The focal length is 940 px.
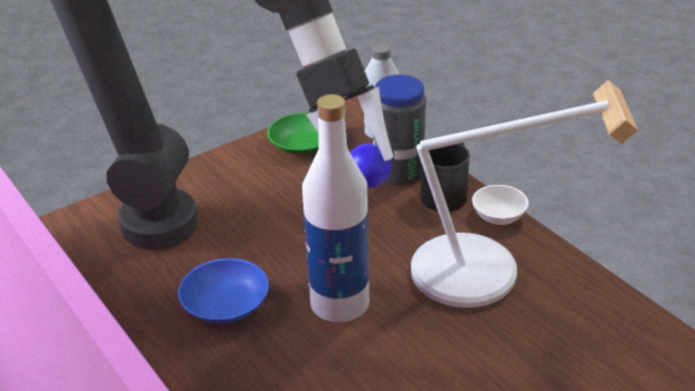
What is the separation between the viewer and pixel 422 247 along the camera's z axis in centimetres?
127.3

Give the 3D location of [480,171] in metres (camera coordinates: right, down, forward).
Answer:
(0.412, -0.074, 2.911)

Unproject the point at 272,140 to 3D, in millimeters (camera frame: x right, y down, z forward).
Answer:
(-118, -86, 1477)

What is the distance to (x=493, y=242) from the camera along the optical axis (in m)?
1.28

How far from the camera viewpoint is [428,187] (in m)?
1.35

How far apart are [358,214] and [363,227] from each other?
27 mm

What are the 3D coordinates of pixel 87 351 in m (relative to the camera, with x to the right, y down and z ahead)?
(-0.189, 0.114, 0.685)

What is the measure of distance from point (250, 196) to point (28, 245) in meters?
0.69

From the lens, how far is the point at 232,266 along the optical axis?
1.25 m

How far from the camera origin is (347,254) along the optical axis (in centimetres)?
112.4

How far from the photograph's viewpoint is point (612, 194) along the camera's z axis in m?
2.80

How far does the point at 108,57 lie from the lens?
1.17m

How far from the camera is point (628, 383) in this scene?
1092 mm

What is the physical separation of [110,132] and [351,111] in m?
0.48

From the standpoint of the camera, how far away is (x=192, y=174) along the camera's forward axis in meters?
1.46

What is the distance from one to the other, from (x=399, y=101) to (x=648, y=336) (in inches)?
18.20

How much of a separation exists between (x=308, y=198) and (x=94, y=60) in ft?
1.07

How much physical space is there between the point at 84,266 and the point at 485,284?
0.54m
